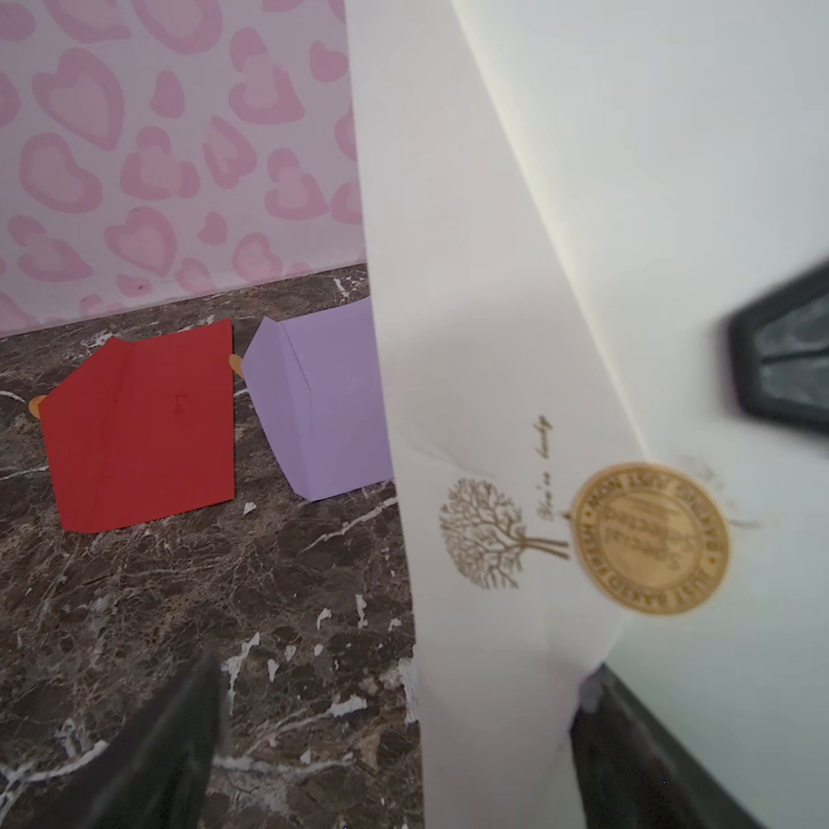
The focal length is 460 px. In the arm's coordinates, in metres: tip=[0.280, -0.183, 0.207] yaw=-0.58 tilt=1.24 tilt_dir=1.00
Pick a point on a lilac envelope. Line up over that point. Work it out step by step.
Lilac envelope: pixel (309, 364)
Where the gripper would land: (398, 804)
Gap right in the image ≈ -0.082 m
Gap up in the image ≈ 0.312 m
Image right, in the arm's axes = (cos(yaw), sin(yaw)) = (cos(-0.58), sin(-0.58)) = (0.836, -0.548)
Image up, in the arm's axes = (-sin(yaw), cos(yaw)) = (0.548, 0.836)
Move = gap right * image right + gap up * image up = -0.082 * (0.836, -0.548) + 0.312 * (0.548, 0.836) = (0.102, 0.306) m
Target = tip + move = (0.280, -0.183) + (0.102, 0.306) = (0.382, 0.123) m
Distance to move = sqrt(0.102^2 + 0.306^2) = 0.323 m
Lined up before the move (within 0.02 m)? 0.323 >= 0.02, so no
